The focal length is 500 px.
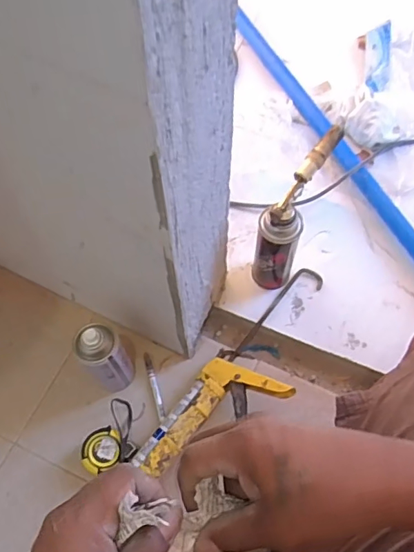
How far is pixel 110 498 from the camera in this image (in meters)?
0.274

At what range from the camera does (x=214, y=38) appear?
1.399ft

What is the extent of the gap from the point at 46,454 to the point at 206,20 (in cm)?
65.8

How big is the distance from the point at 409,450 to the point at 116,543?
0.577 feet

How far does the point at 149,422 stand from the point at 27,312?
11.61 inches

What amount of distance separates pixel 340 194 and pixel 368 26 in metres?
0.468

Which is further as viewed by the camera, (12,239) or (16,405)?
(12,239)

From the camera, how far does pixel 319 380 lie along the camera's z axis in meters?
0.832

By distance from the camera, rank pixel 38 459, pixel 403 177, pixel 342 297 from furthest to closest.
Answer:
pixel 403 177 → pixel 342 297 → pixel 38 459

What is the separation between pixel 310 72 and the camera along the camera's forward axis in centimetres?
106.5

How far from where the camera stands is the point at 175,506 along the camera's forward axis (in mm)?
294

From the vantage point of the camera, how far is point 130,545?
0.888ft

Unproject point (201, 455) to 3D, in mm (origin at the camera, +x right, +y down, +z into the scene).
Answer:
(-3, 112, 301)

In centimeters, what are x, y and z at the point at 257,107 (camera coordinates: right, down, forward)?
(10.4, -34.0, 104.5)

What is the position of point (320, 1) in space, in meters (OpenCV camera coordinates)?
(0.266, -0.637, 1.222)

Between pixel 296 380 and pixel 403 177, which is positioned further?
pixel 403 177

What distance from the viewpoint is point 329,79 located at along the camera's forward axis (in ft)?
3.413

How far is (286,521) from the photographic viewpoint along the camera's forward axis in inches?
10.79

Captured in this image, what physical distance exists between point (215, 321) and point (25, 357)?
13.04 inches

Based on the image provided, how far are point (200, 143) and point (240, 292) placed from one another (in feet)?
1.398

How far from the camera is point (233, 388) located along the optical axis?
76.1 centimetres

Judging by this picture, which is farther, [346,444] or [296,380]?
[296,380]

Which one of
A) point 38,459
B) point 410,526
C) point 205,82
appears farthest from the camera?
point 38,459
